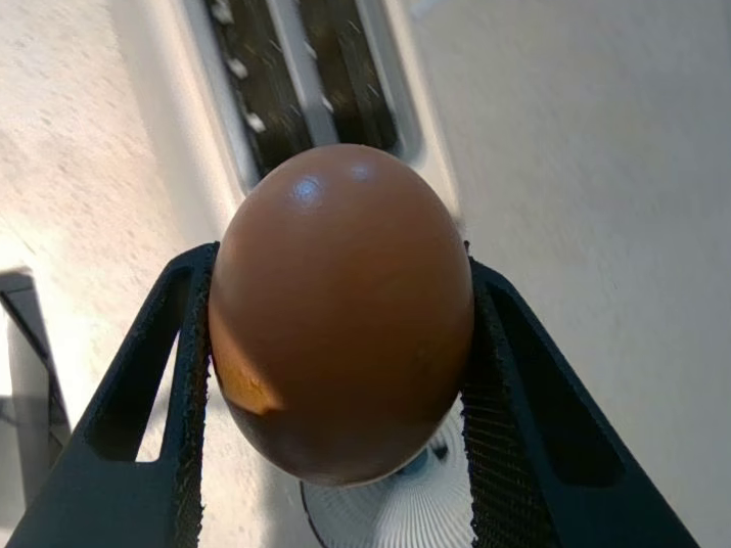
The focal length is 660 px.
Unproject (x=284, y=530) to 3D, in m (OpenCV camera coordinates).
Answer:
(-0.061, 0.191, 0.478)

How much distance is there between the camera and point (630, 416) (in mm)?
593

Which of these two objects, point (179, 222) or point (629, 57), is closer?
point (179, 222)

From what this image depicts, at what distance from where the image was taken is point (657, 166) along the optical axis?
1.984ft

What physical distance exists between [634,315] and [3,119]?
518 millimetres

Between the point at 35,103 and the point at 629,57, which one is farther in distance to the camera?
the point at 629,57

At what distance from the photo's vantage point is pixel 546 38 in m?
0.566

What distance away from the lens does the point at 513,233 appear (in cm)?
55.2

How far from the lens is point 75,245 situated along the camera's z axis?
426 millimetres

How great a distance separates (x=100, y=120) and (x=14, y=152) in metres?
0.061

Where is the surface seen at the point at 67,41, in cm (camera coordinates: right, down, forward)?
(-20.1, -15.7, 42.7)

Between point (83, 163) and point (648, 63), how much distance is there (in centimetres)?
47.1

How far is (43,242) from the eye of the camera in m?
0.417

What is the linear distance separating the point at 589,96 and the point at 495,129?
0.093 m

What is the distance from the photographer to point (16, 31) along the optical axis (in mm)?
412

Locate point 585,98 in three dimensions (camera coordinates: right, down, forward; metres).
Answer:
(0.176, -0.143, 0.579)

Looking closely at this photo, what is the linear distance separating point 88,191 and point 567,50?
0.398m

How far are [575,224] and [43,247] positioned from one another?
0.416 meters

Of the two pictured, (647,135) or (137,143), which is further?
(647,135)

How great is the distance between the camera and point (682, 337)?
0.615m

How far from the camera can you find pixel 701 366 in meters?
0.624
